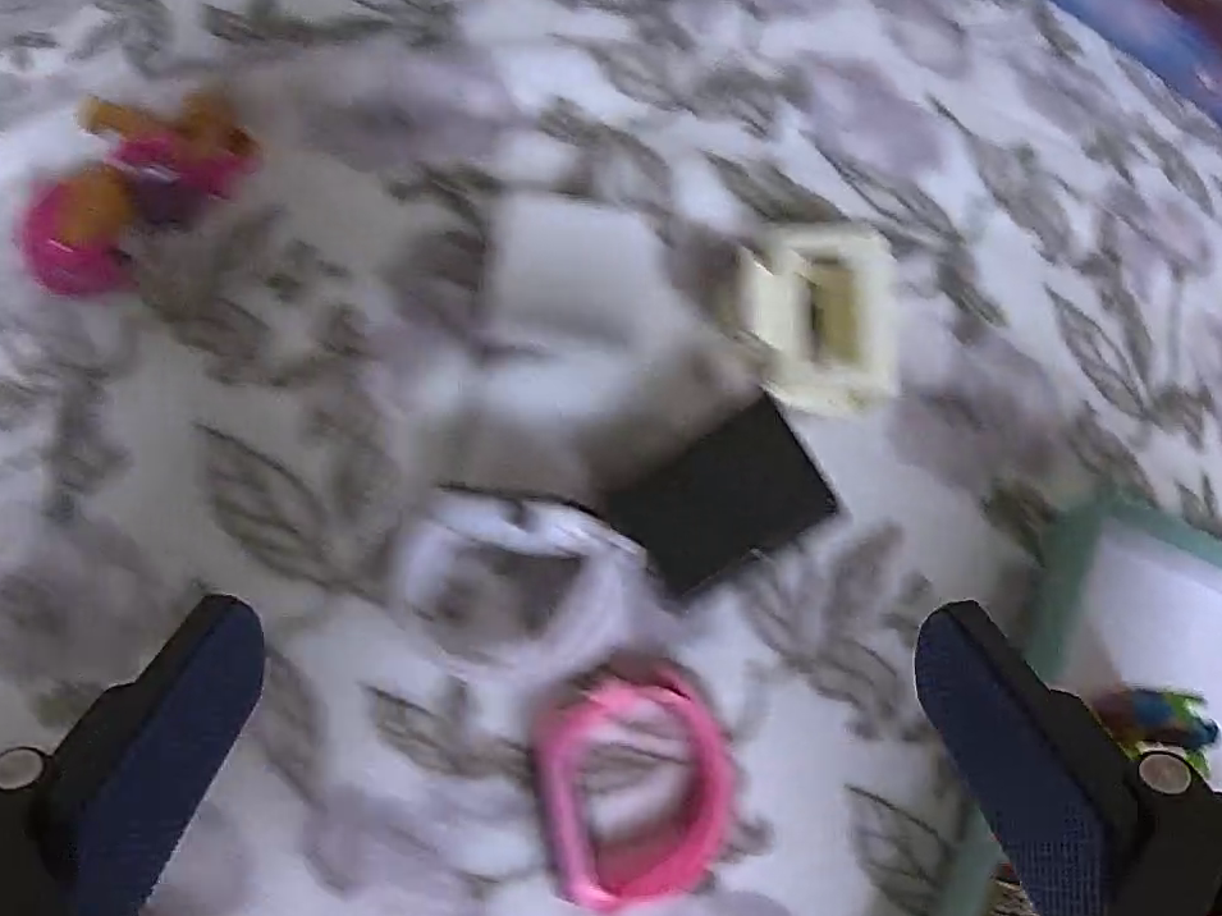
[request] Going from the bottom of the image toward the top, which do you get to later: the cream clip located at (820, 328) or the black block located at (724, 507)?
[reply] the cream clip
[request] If y coordinates were measured upward from the bottom edge of the photo, which of the cream clip located at (820, 328) or the black block located at (724, 507) would have the larger y?
[reply] the cream clip
